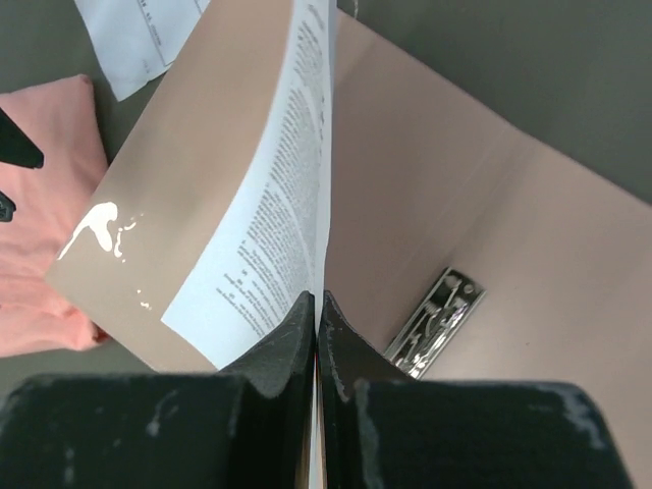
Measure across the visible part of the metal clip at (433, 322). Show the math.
Real size ≈ 3.0 cm
Edge pixels: (417, 310), (452, 336)
Size in the image = sqrt((452 - 417)^2 + (336 - 310)^2) = 44 px
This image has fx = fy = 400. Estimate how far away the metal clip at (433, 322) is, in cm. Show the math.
Depth = focal length * real size / size in the image = 400 * 3.0 / 44 = 27.3 cm
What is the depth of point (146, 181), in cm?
31.6
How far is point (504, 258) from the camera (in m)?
0.275
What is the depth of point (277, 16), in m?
0.295
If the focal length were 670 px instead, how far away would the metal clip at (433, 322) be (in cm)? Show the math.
Depth = focal length * real size / size in the image = 670 * 3.0 / 44 = 45.7 cm
